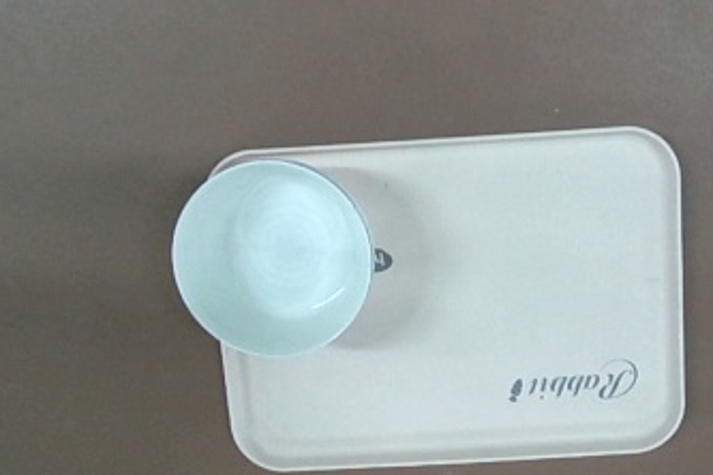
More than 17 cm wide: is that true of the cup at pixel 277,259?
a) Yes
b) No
b) No

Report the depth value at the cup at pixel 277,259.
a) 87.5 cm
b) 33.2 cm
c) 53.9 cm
c) 53.9 cm

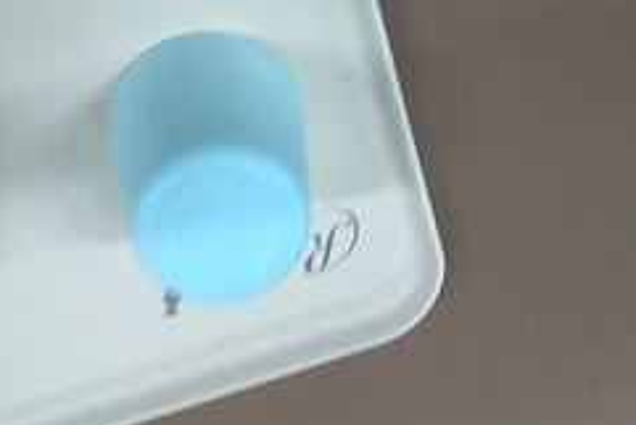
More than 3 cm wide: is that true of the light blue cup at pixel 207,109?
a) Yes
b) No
a) Yes

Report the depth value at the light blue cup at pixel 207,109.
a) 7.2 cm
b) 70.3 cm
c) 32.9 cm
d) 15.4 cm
c) 32.9 cm

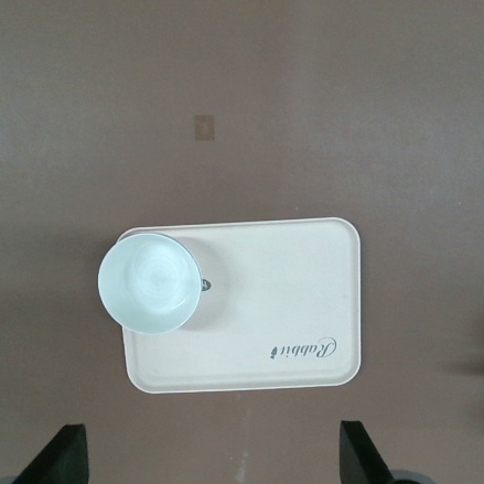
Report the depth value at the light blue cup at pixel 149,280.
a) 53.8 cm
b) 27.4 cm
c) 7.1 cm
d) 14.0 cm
a) 53.8 cm

